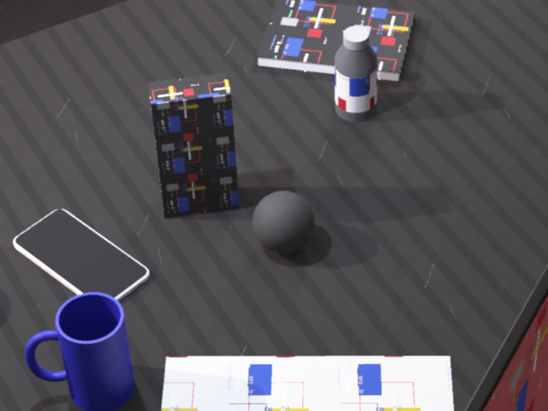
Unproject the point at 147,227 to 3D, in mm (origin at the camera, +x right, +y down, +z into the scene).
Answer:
(-144, 25, 1765)

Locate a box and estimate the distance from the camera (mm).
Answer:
[194,145], 1702 mm

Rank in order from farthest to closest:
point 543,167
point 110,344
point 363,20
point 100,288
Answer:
point 363,20, point 543,167, point 100,288, point 110,344

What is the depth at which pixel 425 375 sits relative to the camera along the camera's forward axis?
1595 millimetres

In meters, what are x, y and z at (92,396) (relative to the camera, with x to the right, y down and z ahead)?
(-0.183, 0.193, 1.557)

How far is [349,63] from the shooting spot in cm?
182.5

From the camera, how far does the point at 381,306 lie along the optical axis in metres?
1.666

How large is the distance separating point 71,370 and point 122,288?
169 mm

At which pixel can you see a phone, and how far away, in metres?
[80, 257], 1.723 metres

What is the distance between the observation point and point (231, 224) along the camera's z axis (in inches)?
69.41

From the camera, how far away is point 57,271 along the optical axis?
170.8cm

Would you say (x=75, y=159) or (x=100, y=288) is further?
(x=75, y=159)

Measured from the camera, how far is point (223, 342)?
5.373 ft

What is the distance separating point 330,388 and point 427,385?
0.100 m

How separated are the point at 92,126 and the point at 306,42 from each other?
0.297 m

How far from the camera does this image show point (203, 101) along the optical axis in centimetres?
166.0

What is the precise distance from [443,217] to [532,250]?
109 millimetres

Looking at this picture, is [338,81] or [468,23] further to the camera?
[468,23]

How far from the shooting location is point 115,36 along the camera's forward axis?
2.020m
